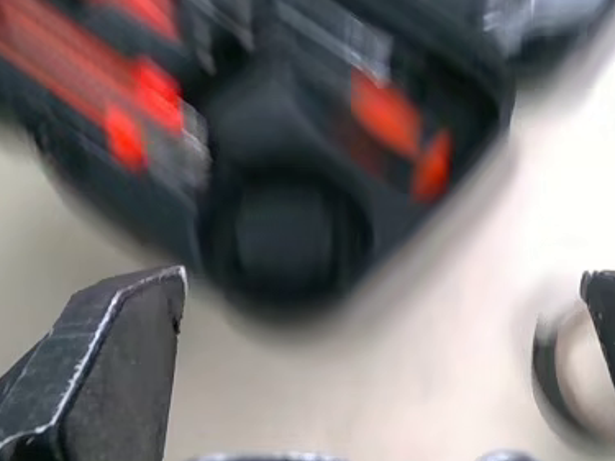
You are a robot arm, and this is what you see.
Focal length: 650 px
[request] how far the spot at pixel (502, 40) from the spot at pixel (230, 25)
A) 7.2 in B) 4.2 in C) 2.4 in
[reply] B
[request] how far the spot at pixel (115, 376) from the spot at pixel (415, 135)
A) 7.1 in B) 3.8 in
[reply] A
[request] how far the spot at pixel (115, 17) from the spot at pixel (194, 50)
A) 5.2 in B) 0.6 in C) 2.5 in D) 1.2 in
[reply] D
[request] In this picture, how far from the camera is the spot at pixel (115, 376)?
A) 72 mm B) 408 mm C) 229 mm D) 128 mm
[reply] A
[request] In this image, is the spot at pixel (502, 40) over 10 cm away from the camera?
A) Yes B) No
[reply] A
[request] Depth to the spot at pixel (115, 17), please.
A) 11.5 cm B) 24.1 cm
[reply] B
